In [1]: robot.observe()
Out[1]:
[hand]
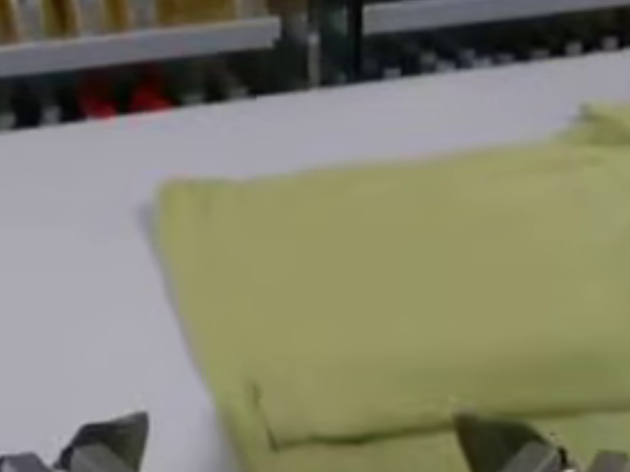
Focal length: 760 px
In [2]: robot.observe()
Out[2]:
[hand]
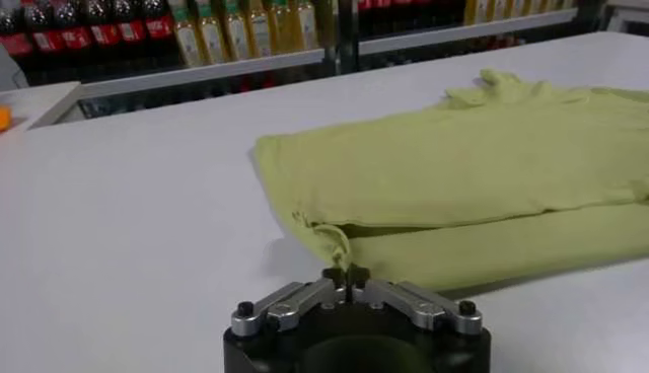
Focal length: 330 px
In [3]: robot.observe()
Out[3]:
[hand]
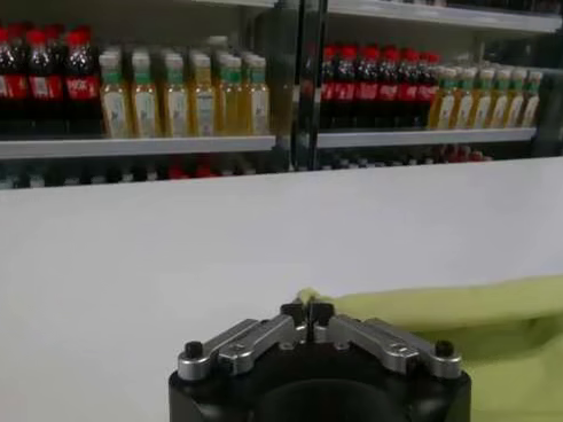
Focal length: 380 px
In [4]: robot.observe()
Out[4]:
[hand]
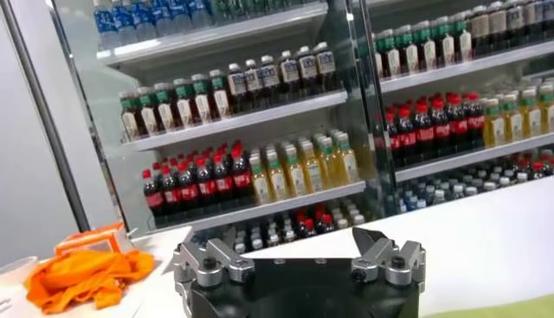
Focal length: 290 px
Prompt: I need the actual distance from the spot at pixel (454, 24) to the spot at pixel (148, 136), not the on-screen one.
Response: About 1284 mm apart.

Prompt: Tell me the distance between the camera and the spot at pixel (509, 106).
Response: Looks like 1154 mm.

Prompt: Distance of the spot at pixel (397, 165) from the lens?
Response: 1164 mm.

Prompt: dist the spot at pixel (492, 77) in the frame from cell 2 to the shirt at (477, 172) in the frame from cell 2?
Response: Close to 273 mm.

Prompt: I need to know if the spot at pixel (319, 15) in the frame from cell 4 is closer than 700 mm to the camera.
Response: no

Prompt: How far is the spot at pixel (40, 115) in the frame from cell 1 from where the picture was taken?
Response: Maybe 1147 mm.

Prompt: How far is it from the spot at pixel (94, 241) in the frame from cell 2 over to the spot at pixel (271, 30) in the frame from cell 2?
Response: It's about 908 mm.

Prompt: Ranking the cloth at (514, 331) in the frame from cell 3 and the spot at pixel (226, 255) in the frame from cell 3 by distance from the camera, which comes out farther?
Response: That's the spot at pixel (226, 255) in the frame from cell 3.

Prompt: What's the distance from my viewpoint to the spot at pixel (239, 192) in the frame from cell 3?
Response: That's 482 mm.

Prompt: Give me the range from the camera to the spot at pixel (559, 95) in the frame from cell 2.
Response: The camera is 472 mm from the spot at pixel (559, 95) in the frame from cell 2.

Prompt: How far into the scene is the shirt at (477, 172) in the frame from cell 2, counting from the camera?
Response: About 343 mm from the camera.

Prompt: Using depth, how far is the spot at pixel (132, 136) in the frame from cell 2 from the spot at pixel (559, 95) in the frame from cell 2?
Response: Estimated: 622 mm.

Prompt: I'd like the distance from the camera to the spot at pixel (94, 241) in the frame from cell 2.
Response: That's 317 mm.

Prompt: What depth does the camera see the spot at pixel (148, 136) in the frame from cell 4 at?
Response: The spot at pixel (148, 136) in the frame from cell 4 sits about 1115 mm away.

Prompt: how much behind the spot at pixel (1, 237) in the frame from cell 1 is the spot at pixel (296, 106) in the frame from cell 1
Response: 157 mm, approximately.

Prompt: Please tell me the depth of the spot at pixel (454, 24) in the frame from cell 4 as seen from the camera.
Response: Its depth is about 1107 mm.

